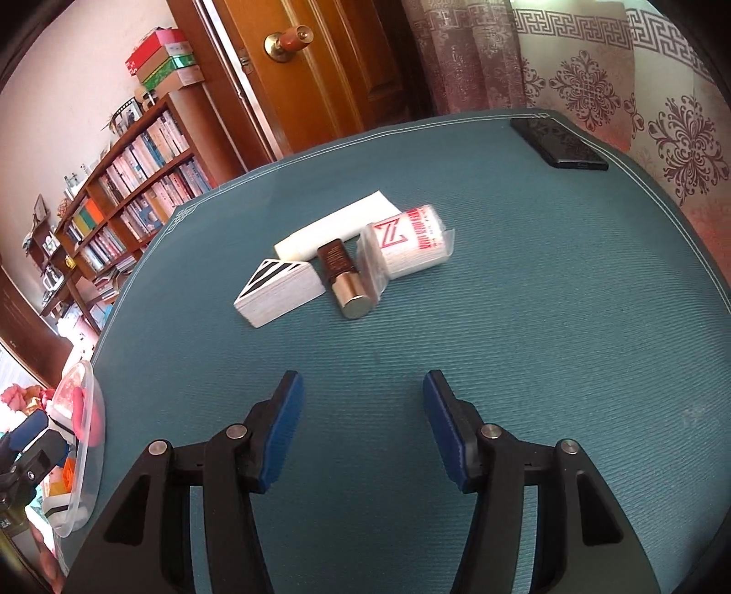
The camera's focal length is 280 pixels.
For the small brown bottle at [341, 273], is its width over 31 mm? nope
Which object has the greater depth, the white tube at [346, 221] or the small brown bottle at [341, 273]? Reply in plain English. Between the small brown bottle at [341, 273] and the white tube at [346, 221], the one that lies farther from the camera is the white tube.
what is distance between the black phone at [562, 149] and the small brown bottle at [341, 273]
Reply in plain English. The Euclidean distance from the black phone at [562, 149] to the small brown bottle at [341, 273] measures 284 mm.
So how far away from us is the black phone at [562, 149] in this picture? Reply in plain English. The camera is separated from the black phone at [562, 149] by 215 mm.
